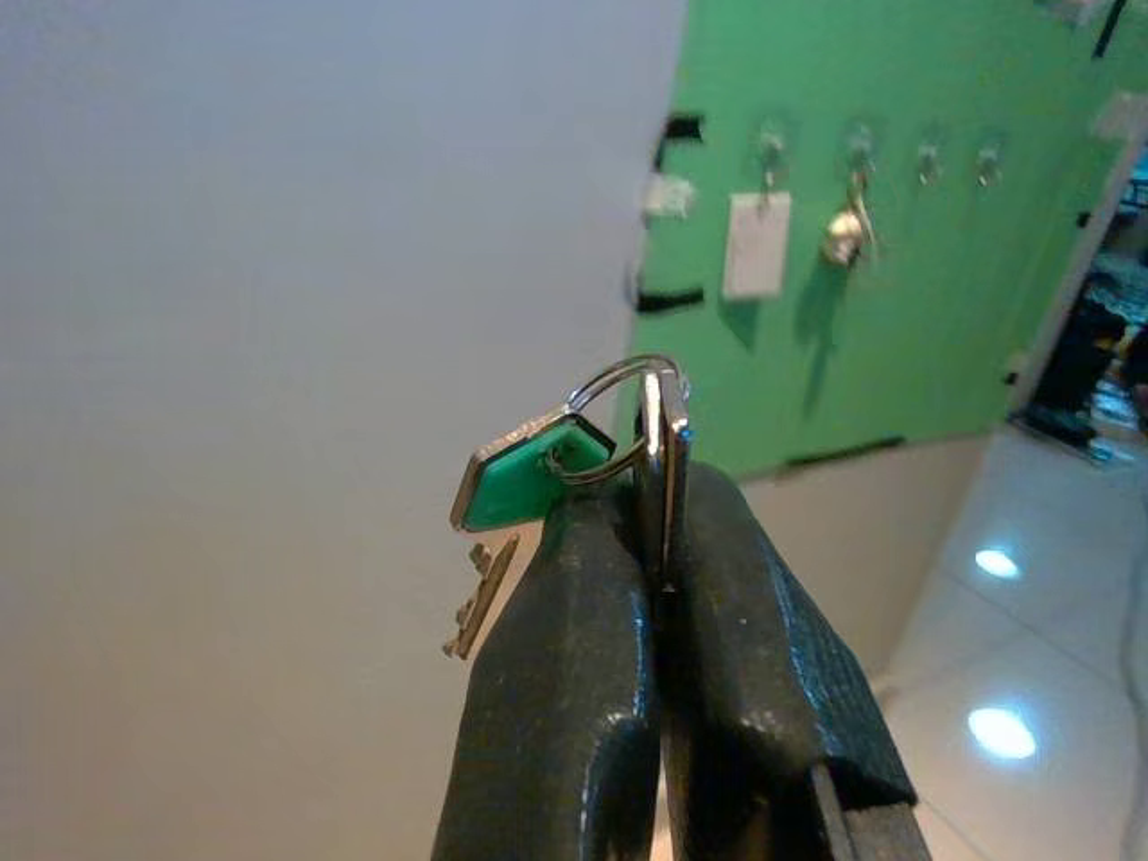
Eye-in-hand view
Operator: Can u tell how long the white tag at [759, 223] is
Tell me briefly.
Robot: It measures roughly 7.4 centimetres.
